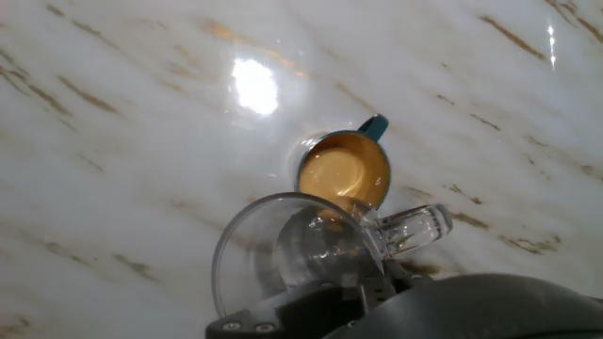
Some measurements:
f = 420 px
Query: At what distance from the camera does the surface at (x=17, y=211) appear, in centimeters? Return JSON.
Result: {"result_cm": 44.6}
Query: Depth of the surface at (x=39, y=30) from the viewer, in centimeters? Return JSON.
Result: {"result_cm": 43.6}
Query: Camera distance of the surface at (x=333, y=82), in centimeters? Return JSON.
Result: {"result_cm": 46.3}
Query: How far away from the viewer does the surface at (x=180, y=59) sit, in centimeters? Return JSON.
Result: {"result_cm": 44.9}
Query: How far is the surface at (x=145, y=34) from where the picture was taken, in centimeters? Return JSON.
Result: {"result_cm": 44.4}
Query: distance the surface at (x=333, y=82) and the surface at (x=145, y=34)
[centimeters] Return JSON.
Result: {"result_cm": 20.2}
